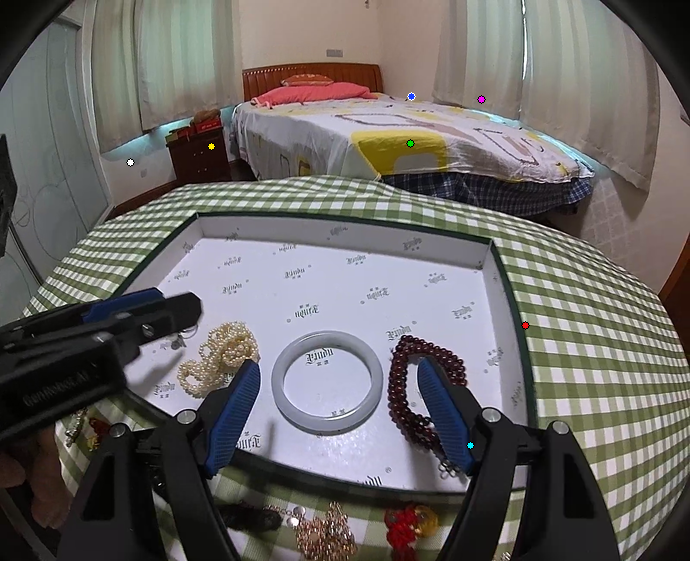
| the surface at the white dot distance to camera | 158.0 cm |
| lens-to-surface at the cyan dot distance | 6.2 cm |
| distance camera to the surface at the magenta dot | 117.3 cm |
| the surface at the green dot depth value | 43.3 cm |
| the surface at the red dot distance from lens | 18.7 cm |
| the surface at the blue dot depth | 181.8 cm |
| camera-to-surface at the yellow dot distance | 161.8 cm |
